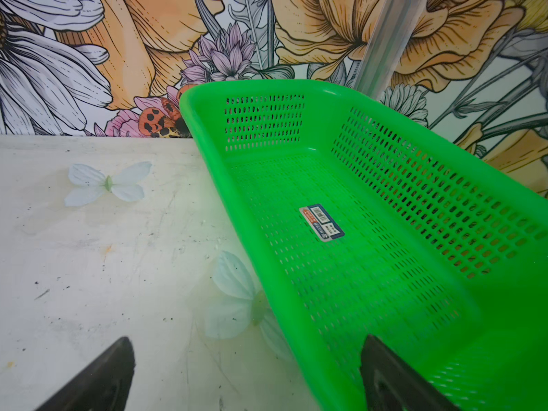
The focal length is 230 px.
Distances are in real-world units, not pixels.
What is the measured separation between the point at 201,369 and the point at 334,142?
0.337 metres

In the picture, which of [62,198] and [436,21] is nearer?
[62,198]

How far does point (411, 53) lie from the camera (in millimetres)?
366

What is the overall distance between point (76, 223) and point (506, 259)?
428 millimetres

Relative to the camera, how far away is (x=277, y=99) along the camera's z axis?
0.340 metres

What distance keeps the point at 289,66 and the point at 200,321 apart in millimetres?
372

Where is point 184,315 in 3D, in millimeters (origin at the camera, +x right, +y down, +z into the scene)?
(-79, 89, 187)

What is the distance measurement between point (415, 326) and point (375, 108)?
25.0 centimetres

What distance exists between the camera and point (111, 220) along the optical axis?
0.777ft

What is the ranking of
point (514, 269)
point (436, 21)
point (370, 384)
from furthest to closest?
point (436, 21)
point (514, 269)
point (370, 384)

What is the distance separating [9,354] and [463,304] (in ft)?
1.301

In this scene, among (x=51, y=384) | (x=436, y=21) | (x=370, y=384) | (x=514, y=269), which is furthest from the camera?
(x=436, y=21)

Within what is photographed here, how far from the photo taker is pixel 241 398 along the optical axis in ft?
0.518

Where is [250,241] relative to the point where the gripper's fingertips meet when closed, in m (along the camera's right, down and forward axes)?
(-0.002, -0.035, 0.040)

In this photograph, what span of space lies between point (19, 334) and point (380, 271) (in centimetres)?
32.4

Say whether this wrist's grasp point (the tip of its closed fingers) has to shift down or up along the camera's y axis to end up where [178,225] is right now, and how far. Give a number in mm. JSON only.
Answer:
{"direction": "up", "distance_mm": 33}

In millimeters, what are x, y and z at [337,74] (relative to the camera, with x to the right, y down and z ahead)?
(103, -208, 416)

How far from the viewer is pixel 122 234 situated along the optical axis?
8.99 inches

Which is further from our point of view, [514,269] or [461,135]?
[461,135]

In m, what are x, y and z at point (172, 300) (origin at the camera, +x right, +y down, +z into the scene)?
(-0.092, 0.080, 0.193)

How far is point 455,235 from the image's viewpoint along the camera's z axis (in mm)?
270

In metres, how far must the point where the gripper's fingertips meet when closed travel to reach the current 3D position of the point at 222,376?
0.102

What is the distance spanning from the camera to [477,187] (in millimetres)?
254

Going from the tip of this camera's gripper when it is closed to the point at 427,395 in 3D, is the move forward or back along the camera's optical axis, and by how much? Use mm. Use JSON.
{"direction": "back", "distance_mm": 26}

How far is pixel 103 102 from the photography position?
34.1 cm

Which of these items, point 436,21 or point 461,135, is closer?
point 461,135

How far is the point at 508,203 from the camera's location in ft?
0.778
